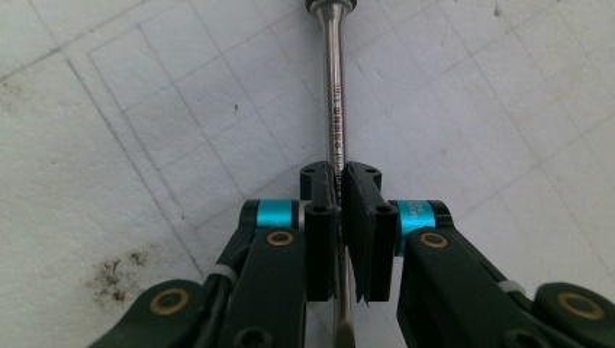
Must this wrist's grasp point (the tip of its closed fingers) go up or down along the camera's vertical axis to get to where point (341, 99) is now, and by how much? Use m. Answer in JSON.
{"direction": "up", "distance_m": 0.031}

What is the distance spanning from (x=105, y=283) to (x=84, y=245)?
0.015 m

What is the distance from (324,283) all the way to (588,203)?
109 mm

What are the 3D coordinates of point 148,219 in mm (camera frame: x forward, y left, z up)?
(108, 55, -16)

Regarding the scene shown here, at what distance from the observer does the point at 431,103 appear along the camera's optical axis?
0.115 m

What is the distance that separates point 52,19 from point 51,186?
5.8 cm

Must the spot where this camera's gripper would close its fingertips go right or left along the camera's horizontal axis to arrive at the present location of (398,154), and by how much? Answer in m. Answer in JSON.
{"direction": "right", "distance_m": 0.023}

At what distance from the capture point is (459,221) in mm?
114

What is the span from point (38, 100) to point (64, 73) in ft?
0.042

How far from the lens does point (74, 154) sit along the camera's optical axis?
4.23 inches

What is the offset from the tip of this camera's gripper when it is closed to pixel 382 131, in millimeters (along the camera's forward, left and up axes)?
(0, -17, 23)

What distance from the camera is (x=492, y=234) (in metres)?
0.114

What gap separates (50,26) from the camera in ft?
0.357

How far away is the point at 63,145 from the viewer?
0.352 ft

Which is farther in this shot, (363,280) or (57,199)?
(57,199)

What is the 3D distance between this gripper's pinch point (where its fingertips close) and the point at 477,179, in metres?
0.053

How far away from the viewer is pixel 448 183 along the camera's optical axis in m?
0.114

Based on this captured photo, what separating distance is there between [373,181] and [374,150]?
0.113 feet

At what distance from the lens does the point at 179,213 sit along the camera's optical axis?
0.356 ft

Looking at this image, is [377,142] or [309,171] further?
[377,142]

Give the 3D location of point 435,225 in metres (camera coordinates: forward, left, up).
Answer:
(0.074, -0.030, -0.012)

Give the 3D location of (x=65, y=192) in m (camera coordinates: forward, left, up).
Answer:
(0.107, 0.083, -0.006)

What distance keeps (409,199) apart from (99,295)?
0.368 feet

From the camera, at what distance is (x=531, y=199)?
0.379 feet

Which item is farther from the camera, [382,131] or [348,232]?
[382,131]
